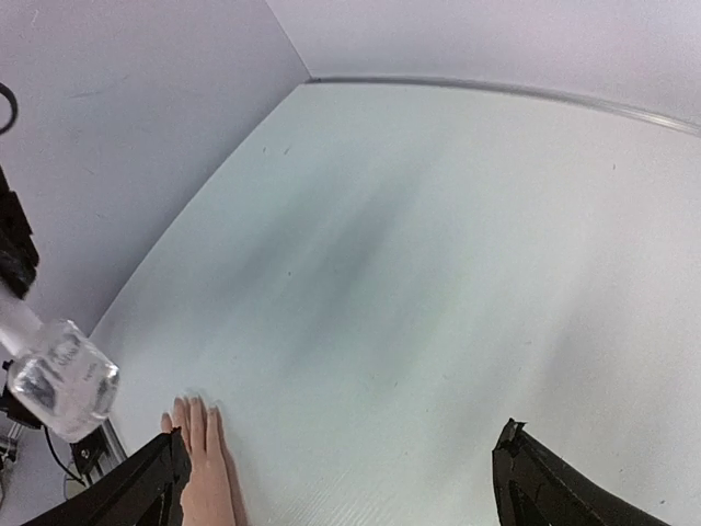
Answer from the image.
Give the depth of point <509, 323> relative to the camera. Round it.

31 centimetres.

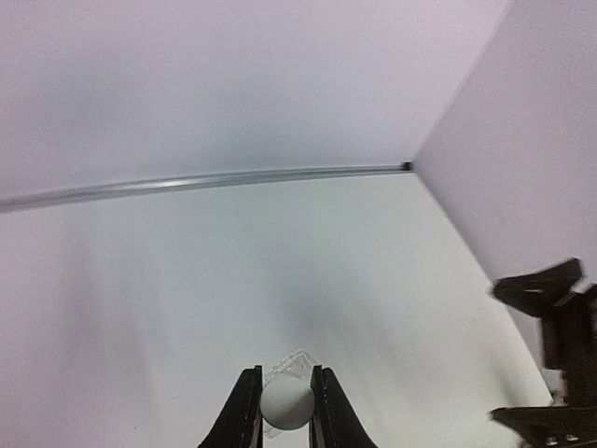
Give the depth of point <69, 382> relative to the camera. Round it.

30 centimetres.

